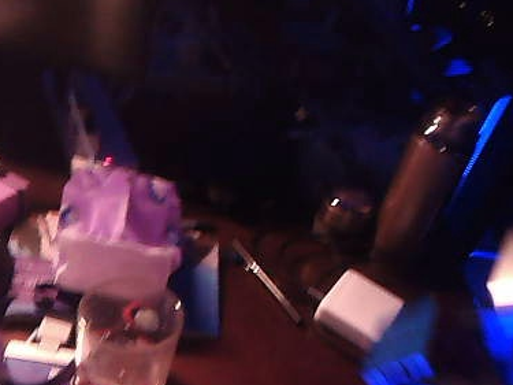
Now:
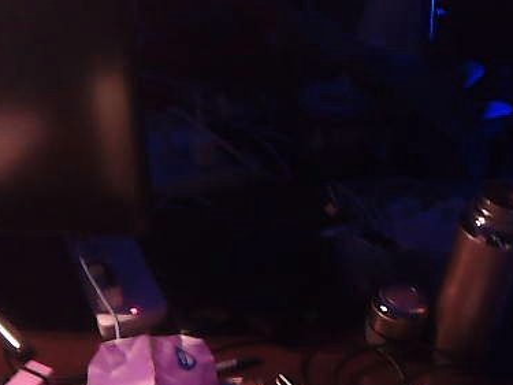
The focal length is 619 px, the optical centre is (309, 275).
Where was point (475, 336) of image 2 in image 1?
[408, 238]
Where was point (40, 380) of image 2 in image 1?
[15, 192]
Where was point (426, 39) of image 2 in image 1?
[405, 10]
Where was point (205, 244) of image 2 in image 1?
[179, 131]
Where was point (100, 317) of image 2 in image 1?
[75, 160]
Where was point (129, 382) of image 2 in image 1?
[104, 196]
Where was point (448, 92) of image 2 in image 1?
[418, 46]
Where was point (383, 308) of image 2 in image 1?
[334, 202]
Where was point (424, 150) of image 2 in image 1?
[389, 95]
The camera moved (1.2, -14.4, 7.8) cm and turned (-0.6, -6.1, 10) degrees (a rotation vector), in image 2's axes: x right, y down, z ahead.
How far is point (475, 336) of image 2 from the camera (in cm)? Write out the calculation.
Match in image 1: (408, 238)
Lens distortion: small
Without the rotation = (408, 238) rotated by (0.6, 6.1, -10) degrees = (468, 208)
Parallax in y = 208 - 336 = -128 px
Pixels from centre = 208 - 275 = -67 px
Depth = (focal length * move down - pixels from centre * move ahead) / parallax = (619 * (-14.4) - (-67) * 7.8) / (-128) = (-8913.6 - (-522.6)) / (-128) = -8391 / (-128) = 65.6 cm
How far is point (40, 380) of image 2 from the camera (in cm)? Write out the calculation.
Match in image 1: (15, 192)
Lens distortion: small
Without the rotation = (15, 192) rotated by (0.6, 6.1, -10) degrees = (82, 234)
Parallax in y = 234 - 380 = -146 px
Pixels from centre = 234 - 275 = -41 px
Depth = (focal length * move down - pixels from centre * move ahead) / parallax = (619 * (-14.4) - (-41) * 7.8) / (-146) = (-8913.6 - (-319.8)) / (-146) = -8593.8 / (-146) = 58.9 cm
